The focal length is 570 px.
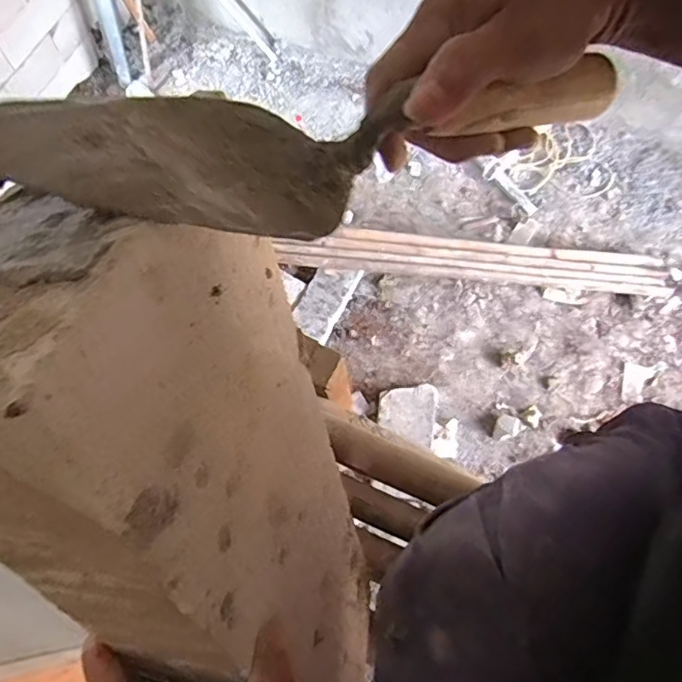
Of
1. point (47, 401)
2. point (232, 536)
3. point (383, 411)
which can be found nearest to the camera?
point (47, 401)

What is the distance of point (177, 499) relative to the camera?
0.225 m

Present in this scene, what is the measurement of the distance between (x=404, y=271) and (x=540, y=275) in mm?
647

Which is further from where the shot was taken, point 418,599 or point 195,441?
point 418,599

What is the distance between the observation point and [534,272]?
2.701 m

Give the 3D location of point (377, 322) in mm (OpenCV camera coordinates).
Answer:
(171, -90, 2708)

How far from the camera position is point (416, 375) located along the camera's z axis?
2.626 metres

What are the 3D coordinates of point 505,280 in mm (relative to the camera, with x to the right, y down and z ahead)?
(776, -287, 2730)

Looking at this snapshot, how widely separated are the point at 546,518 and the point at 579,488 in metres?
0.049

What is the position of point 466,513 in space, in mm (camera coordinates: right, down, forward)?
(82, 113, 384)

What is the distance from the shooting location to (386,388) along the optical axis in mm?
2647

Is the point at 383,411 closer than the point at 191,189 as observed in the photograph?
No

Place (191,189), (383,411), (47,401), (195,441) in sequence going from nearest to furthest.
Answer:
(47,401), (191,189), (195,441), (383,411)

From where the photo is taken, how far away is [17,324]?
16.7 cm

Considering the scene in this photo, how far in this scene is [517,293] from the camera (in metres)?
2.757

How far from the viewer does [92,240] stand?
19.0cm

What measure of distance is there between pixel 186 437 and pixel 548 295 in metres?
2.725

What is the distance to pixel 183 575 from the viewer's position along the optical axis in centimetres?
23.0

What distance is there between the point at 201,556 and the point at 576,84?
28.1cm

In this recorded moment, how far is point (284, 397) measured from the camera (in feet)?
1.204

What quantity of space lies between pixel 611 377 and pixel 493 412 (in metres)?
0.583

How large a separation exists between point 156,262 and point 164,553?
0.109 metres

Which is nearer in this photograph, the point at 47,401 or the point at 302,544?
the point at 47,401
